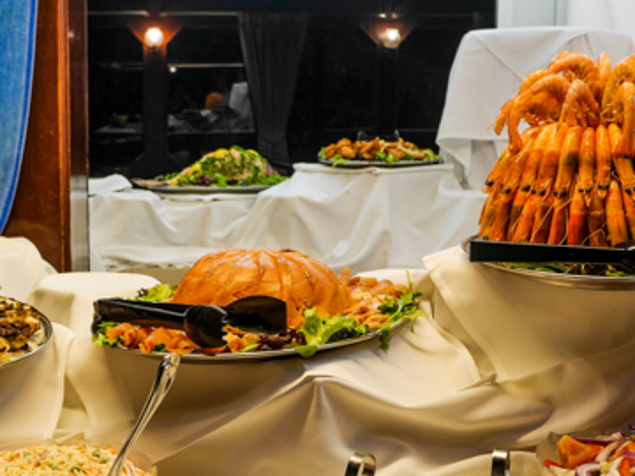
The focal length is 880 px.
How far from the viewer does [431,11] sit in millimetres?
7439

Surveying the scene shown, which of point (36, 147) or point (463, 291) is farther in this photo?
point (36, 147)

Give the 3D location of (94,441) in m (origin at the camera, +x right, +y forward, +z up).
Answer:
(-0.53, 2.04, -0.48)

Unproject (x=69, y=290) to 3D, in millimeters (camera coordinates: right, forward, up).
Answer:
(-764, 2648, -161)

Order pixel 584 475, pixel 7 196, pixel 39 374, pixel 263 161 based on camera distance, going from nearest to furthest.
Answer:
pixel 584 475, pixel 39 374, pixel 7 196, pixel 263 161

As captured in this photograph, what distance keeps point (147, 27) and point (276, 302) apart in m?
5.51

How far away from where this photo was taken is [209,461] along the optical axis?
1.98 m

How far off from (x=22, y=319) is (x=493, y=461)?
1179 millimetres

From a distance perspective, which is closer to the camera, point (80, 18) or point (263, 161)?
point (80, 18)

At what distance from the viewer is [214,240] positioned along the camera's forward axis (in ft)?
18.8

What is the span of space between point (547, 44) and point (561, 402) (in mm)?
3784

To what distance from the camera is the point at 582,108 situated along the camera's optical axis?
7.70ft

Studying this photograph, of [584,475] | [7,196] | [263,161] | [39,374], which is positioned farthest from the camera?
[263,161]

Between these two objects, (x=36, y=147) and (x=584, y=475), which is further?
(x=36, y=147)

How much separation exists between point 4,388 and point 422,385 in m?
1.02

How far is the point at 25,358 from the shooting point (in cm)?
200

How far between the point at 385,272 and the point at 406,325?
53 centimetres

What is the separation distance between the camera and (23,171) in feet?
11.6

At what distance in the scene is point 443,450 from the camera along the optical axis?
6.96 feet

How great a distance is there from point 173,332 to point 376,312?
1.82 ft

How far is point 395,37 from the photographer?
7.38 metres

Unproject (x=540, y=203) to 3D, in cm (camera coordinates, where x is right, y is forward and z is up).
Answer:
(54, 222, 9)

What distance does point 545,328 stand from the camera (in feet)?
7.08
